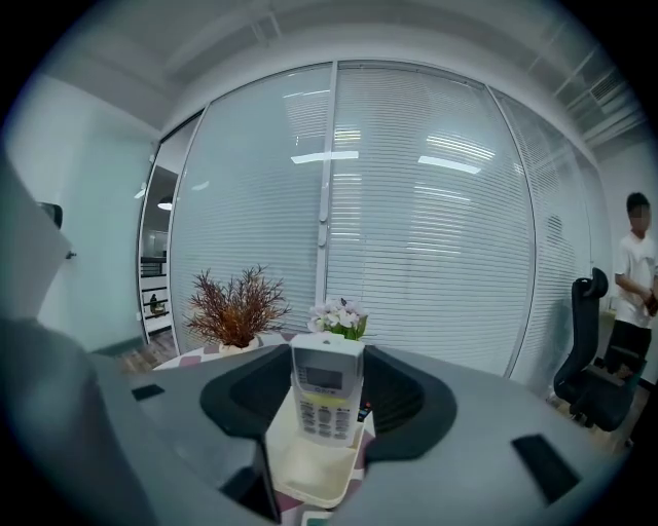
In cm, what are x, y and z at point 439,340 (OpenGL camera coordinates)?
(48.8, -32.4, -55.8)

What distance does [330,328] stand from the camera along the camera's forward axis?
0.364 metres

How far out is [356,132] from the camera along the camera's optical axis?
2.018ft

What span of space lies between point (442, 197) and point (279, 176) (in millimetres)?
771

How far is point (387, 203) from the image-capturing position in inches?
23.81

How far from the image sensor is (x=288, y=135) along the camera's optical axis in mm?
672

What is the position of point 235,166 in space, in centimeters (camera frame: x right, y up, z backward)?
(-53.1, 57.6, -72.6)

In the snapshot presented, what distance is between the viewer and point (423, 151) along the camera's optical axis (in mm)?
567

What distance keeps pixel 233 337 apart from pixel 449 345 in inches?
32.46

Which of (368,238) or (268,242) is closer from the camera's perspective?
(368,238)

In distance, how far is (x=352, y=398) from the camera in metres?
0.099

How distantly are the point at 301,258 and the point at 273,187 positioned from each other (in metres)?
0.383

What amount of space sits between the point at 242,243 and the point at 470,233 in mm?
1086

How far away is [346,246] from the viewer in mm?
636

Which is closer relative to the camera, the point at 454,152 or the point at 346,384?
the point at 346,384

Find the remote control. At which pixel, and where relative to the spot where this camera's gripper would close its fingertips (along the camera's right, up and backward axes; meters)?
(326, 396), offset (0.006, -0.049, 0.005)

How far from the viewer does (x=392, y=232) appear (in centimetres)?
60.3

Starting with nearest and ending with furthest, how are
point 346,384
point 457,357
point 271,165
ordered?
point 346,384, point 457,357, point 271,165
